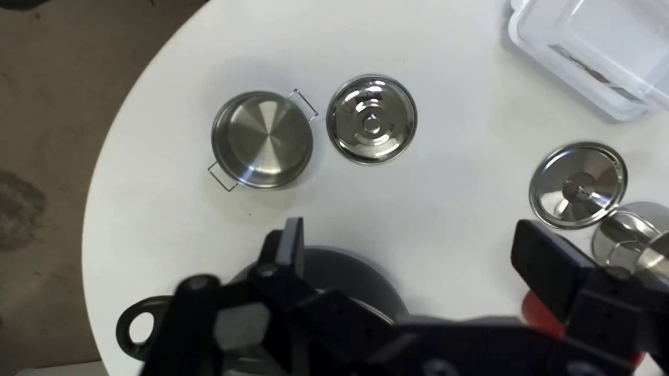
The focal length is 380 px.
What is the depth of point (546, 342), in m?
0.090
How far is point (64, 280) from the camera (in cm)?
147.3
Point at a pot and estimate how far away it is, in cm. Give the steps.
Position in the image: (262, 140)
Endpoints: (211, 139), (313, 139)
Apparent size = 313 - 211 = 102 px
Physical size ~ 10.8 cm
Depth = focal length * physical size / apparent size = 380 * 10.8 / 102 = 40.2 cm
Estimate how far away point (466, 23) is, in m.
0.373
